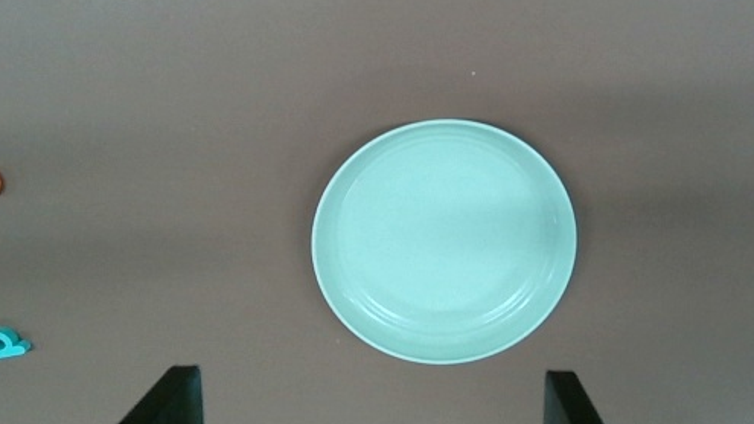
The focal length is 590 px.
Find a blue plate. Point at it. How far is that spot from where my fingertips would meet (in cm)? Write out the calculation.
Where the fingertips would meet: pixel (379, 383), depth ≈ 16.4 cm
Blue plate: pixel (447, 226), depth ≈ 46.0 cm
Forward = object depth - fingertip depth = 46.0 - 16.4 = 29.6 cm
Right of the fingertips ≈ 3.3 cm
Down from the fingertips ≈ -1.5 cm
Total distance = √(forward² + right² + down²) = √(29.6² + 3.3² + (-1.5)²) = 29.8 cm
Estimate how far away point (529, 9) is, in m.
0.418
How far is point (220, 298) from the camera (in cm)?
48.1
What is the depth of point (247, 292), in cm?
48.0
